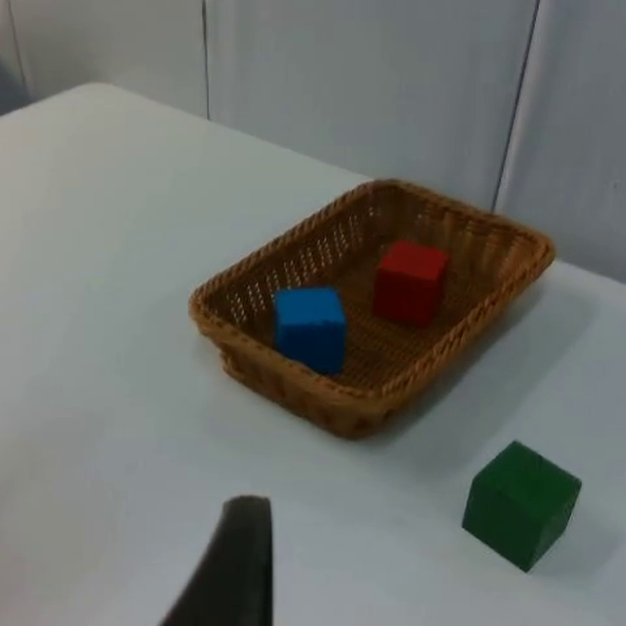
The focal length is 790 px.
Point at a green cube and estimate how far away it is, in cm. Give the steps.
Position in the image: (521, 501)
Edge pixels: (490, 547), (548, 460)
Size in pixels = √((548 − 490)² + (547 − 460)²) = 105 px
Actual size ≈ 6.7 cm
Depth = focal length × actual size / size in pixels = 790 × 6.7 / 105 = 50.4 cm
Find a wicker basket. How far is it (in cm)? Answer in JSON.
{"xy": [333, 248], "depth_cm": 74.2}
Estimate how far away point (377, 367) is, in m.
0.644
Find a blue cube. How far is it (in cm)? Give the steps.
Position in the image: (309, 313)
Edge pixels: (275, 331), (344, 331)
Size in pixels = 344 − 275 = 69 px
Actual size ≈ 5.3 cm
Depth = focal length × actual size / size in pixels = 790 × 5.3 / 69 = 60.7 cm
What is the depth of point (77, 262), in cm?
78.2
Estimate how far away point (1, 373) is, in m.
0.653
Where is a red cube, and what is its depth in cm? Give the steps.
Position in the image: (411, 273)
Edge pixels: (402, 322), (416, 244)
Size in pixels = √((416 − 402)² + (322 − 244)²) = 79 px
Actual size ≈ 6.9 cm
Depth = focal length × actual size / size in pixels = 790 × 6.9 / 79 = 69.0 cm
